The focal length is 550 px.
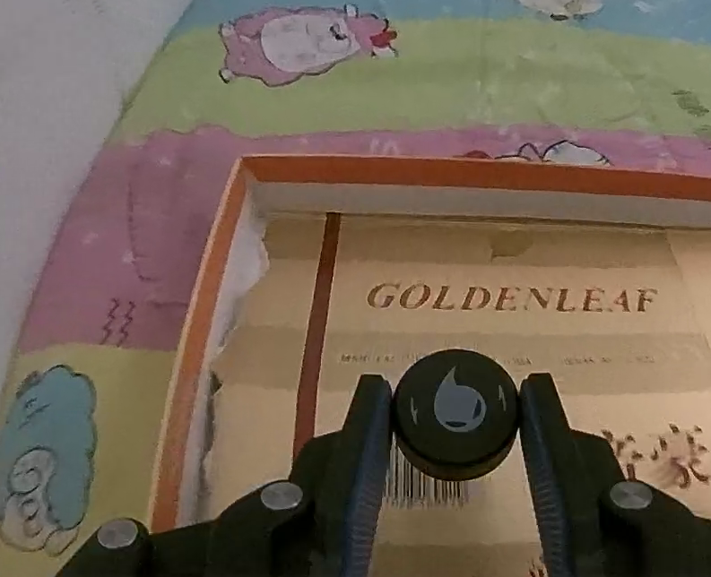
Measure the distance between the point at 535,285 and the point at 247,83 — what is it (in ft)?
0.670

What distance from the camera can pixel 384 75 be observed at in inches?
11.81

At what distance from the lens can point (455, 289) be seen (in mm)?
208

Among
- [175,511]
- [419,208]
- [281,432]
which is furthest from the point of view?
[419,208]

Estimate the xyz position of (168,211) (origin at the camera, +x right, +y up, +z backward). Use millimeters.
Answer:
(-88, 34, -245)

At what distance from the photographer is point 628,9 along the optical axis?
35.9 cm

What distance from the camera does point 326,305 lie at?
20.7 cm

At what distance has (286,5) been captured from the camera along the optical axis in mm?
366

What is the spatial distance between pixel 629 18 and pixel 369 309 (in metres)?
0.329

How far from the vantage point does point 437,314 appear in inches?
7.96

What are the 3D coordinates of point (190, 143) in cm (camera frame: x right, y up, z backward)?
(-8.8, 7.3, -27.3)

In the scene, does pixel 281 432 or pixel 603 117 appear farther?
pixel 603 117

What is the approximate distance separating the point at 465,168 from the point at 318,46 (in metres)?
0.170

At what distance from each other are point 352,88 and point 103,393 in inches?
8.08

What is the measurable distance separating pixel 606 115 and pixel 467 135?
0.282 feet

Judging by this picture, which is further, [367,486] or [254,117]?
[254,117]

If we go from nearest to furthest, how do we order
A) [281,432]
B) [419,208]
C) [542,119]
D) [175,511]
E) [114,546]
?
1. [114,546]
2. [175,511]
3. [281,432]
4. [419,208]
5. [542,119]

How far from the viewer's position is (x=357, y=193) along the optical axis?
225mm

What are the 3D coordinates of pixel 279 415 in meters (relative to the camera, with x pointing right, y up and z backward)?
(-0.026, -0.041, -0.177)

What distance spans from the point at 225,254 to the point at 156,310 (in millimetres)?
42

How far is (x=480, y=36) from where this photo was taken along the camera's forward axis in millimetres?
326

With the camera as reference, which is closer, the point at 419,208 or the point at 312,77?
the point at 419,208

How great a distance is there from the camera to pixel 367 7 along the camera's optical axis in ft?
1.170
